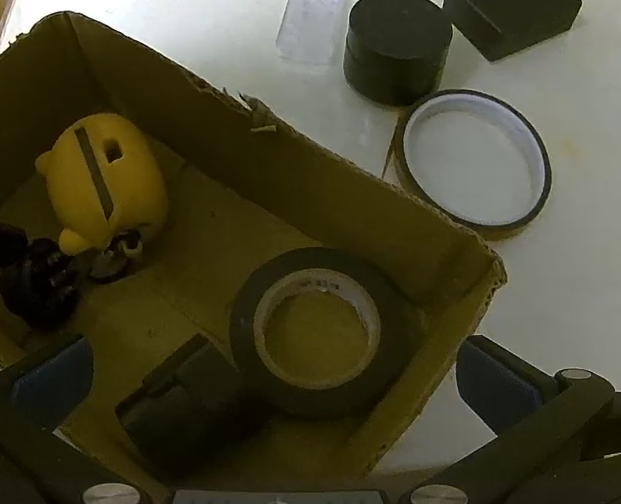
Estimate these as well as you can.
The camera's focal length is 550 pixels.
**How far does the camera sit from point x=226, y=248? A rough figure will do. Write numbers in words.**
Twenty-six centimetres

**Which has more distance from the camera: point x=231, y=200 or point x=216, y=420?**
Point x=231, y=200

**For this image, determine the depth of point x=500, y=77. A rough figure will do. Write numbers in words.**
Thirty-two centimetres

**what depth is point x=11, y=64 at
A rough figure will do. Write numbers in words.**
Twenty-three centimetres

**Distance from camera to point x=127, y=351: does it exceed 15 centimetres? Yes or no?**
Yes

